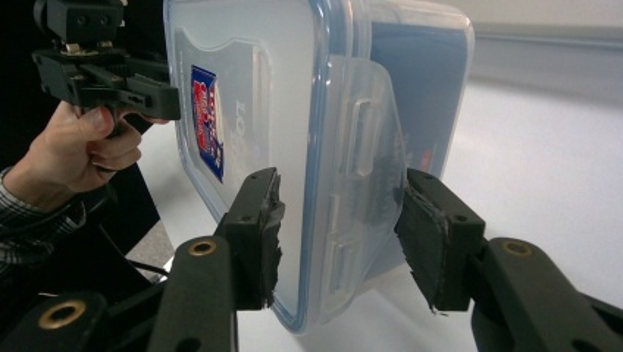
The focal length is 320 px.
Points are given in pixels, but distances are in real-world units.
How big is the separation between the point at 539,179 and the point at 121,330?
19.7 cm

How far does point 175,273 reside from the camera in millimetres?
61

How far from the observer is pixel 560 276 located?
0.198 ft

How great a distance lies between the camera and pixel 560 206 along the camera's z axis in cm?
15.9

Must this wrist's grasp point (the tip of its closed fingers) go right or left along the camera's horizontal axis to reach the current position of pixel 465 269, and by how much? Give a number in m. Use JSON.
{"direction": "right", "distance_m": 0.028}

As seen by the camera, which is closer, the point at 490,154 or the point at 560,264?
the point at 560,264

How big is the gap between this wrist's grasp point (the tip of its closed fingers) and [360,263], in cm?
2.8

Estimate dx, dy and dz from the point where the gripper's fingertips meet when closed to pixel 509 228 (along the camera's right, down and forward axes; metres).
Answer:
(0.095, 0.021, 0.054)

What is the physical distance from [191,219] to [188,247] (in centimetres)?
26.0

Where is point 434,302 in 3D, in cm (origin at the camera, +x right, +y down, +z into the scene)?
(3.1, 3.2, 7.9)

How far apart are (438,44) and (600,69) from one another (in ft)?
0.52

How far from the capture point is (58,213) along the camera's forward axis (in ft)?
1.08

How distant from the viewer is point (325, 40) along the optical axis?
76 mm

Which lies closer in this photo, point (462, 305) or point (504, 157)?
point (462, 305)

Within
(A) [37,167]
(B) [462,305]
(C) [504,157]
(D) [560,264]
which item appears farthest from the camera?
(A) [37,167]

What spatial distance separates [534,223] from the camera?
6.34 inches

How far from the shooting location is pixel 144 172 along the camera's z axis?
42.2 centimetres

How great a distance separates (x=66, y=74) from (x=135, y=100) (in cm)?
5.1

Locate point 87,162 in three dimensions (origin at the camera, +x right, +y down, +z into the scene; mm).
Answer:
(-198, -12, 280)

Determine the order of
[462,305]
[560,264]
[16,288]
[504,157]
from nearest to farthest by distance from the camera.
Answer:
[462,305]
[560,264]
[504,157]
[16,288]

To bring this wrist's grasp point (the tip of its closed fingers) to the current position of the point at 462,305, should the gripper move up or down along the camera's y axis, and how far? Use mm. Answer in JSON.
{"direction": "down", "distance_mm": 25}

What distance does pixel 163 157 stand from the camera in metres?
0.42

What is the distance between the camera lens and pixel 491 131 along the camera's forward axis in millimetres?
202

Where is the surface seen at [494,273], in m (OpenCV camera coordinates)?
(0.038, 0.020, 0.065)

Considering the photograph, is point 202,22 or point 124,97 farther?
point 124,97

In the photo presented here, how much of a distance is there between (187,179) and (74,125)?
128mm

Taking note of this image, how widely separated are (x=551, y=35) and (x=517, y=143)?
0.08 metres
